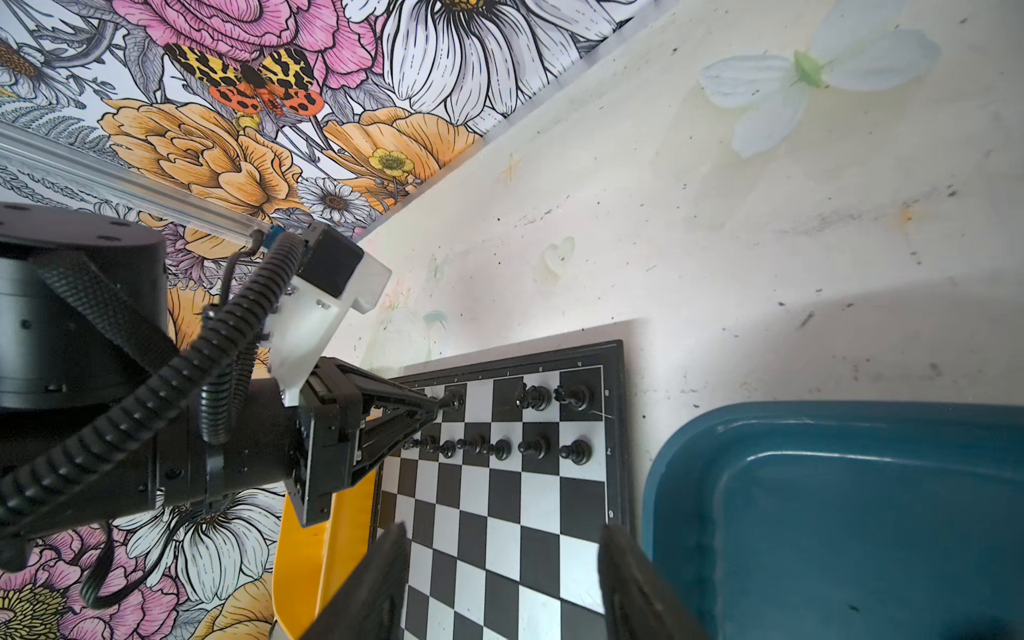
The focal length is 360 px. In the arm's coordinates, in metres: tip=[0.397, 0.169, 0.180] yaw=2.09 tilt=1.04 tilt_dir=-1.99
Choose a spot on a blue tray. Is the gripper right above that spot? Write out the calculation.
Blue tray: at (833, 518)
Going straight down, the gripper lands at: (660, 506)
Offset right in the image ≈ 0.057 m
Offset up in the image ≈ -0.006 m
Image right, in the arm's axes = (cos(yaw), sin(yaw)) = (cos(2.09), sin(2.09)) = (-0.496, 0.868)
Image up, in the arm's axes = (-sin(yaw), cos(yaw)) = (-0.868, -0.496)
Move = offset right × image right + offset up × image up = 0.057 × (-0.496, 0.868) + (-0.006) × (-0.868, -0.496) = (-0.023, 0.052) m
Target = tip + move = (0.397, 0.169) + (-0.023, 0.052) = (0.374, 0.221) m
Length of the move = √((-0.023)² + 0.052²) = 0.057 m
Lined up (within 0.02 m)? 0.057 ≥ 0.02, so no
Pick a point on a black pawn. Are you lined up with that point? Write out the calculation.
Black pawn: at (574, 452)
Going straight down, the gripper lands at: (660, 506)
Offset right in the image ≈ -0.064 m
Offset up in the image ≈ 0.024 m
Image right, in the arm's axes = (cos(yaw), sin(yaw)) = (cos(2.09), sin(2.09)) = (-0.496, 0.868)
Image up, in the arm's axes = (-sin(yaw), cos(yaw)) = (-0.868, -0.496)
Move = offset right × image right + offset up × image up = -0.064 × (-0.496, 0.868) + 0.024 × (-0.868, -0.496) = (0.011, -0.067) m
Target = tip + move = (0.397, 0.169) + (0.011, -0.067) = (0.408, 0.102) m
Length of the move = √(0.011² + (-0.067)²) = 0.068 m
Lined up (within 0.02 m)? 0.068 ≥ 0.02, so no
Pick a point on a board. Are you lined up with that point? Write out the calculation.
Board: at (503, 521)
Going straight down, the gripper lands at: (660, 506)
Offset right in the image ≈ -0.144 m
Offset up in the image ≈ -0.024 m
Image right, in the arm's axes = (cos(yaw), sin(yaw)) = (cos(2.09), sin(2.09)) = (-0.496, 0.868)
Image up, in the arm's axes = (-sin(yaw), cos(yaw)) = (-0.868, -0.496)
Move = offset right × image right + offset up × image up = -0.144 × (-0.496, 0.868) + (-0.024) × (-0.868, -0.496) = (0.092, -0.113) m
Target = tip + move = (0.397, 0.169) + (0.092, -0.113) = (0.489, 0.056) m
Length of the move = √(0.092² + (-0.113)²) = 0.146 m
Lined up (within 0.02 m)? 0.146 ≥ 0.02, so no
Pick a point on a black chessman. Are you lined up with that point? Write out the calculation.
Black chessman: at (531, 396)
Going straight down, the gripper lands at: (660, 506)
Offset right in the image ≈ -0.096 m
Offset up in the image ≈ 0.061 m
Image right, in the arm's axes = (cos(yaw), sin(yaw)) = (cos(2.09), sin(2.09)) = (-0.496, 0.868)
Image up, in the arm's axes = (-sin(yaw), cos(yaw)) = (-0.868, -0.496)
Move = offset right × image right + offset up × image up = -0.096 × (-0.496, 0.868) + 0.061 × (-0.868, -0.496) = (-0.005, -0.114) m
Target = tip + move = (0.397, 0.169) + (-0.005, -0.114) = (0.392, 0.055) m
Length of the move = √((-0.005)² + (-0.114)²) = 0.114 m
Lined up (within 0.02 m)? 0.114 ≥ 0.02, so no
